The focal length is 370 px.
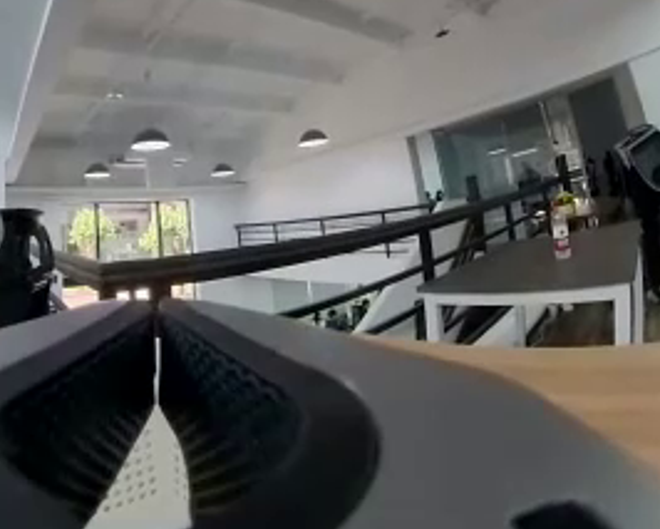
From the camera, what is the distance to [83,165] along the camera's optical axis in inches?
221.86

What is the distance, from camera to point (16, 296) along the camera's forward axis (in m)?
0.639

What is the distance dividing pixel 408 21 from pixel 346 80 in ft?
5.500

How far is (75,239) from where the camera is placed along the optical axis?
5.707 metres

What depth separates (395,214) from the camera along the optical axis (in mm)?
6924

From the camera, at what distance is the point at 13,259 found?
0.648m

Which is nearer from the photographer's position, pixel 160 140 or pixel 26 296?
pixel 26 296

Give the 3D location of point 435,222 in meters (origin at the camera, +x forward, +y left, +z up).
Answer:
(2.053, -0.529, 0.191)

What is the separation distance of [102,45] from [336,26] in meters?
3.241

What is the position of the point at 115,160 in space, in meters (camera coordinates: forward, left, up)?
(5.912, 3.766, 1.715)

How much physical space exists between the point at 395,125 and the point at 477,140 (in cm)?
140.1

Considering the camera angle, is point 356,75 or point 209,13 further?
point 356,75

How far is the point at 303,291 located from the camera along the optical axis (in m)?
8.215

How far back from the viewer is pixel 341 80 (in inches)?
267.79

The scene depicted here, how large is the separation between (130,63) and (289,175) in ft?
13.022

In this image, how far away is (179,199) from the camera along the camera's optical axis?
681.0 centimetres

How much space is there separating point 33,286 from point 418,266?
166.1 centimetres

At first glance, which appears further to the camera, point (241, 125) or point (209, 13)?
point (241, 125)

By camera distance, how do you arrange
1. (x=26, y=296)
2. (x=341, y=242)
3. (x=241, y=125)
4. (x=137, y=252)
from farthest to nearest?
1. (x=241, y=125)
2. (x=137, y=252)
3. (x=341, y=242)
4. (x=26, y=296)

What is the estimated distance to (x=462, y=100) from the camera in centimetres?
589.6

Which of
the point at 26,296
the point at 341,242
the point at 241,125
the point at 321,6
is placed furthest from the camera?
the point at 241,125

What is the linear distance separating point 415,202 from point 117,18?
5.440 m

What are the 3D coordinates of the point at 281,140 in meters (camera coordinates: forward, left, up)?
(7.538, 0.879, 2.456)
